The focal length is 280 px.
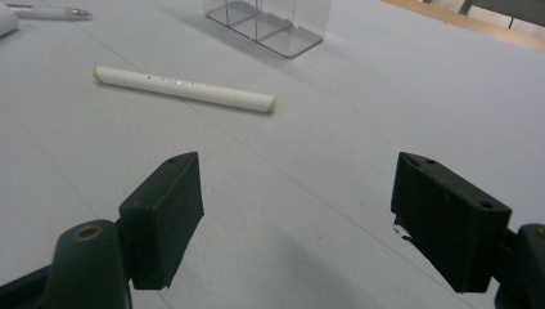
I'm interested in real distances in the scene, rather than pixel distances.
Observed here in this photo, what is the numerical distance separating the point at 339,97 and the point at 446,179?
158 mm

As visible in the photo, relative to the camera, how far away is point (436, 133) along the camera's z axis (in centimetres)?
20.7

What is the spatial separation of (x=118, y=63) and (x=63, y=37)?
0.254 feet

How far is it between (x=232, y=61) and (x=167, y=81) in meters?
0.07

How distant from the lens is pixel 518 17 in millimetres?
1250

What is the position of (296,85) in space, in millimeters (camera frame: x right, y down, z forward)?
(21, -58, 234)

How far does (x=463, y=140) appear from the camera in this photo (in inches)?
8.02

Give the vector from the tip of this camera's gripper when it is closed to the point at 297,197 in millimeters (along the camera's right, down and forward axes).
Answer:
(7, 17, 53)

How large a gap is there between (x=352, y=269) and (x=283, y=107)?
125 mm

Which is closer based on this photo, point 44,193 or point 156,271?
point 156,271

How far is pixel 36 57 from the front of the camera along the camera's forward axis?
24.3cm

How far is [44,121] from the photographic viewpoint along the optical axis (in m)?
0.19

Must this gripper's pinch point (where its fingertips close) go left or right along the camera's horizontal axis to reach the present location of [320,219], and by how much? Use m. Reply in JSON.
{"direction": "right", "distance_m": 0.019}

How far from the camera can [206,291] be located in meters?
0.13

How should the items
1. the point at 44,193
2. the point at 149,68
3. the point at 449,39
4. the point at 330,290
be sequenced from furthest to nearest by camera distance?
the point at 449,39
the point at 149,68
the point at 44,193
the point at 330,290

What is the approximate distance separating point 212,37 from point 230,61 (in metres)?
0.04

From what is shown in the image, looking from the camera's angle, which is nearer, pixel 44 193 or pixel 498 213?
pixel 498 213

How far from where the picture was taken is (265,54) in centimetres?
26.3

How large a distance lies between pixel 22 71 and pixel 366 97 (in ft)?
0.94

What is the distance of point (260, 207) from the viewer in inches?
6.30

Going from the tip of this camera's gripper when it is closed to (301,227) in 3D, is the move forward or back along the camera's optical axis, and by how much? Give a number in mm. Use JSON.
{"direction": "forward", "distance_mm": 42}

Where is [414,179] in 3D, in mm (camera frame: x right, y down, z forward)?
(46, 8, 89)

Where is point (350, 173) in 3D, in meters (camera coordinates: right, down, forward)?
(0.051, 0.012, 0.179)

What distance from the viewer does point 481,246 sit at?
68 millimetres

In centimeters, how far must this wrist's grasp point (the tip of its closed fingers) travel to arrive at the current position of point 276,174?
6.4

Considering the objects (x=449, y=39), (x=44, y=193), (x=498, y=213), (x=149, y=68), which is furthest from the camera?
(x=449, y=39)

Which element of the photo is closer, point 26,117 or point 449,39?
point 26,117
